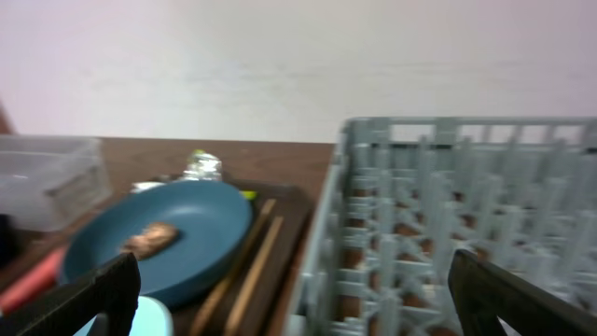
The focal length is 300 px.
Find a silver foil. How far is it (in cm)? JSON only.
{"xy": [203, 168], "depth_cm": 50.0}
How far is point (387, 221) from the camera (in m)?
0.348
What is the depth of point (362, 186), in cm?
46.0
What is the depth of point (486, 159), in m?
0.396
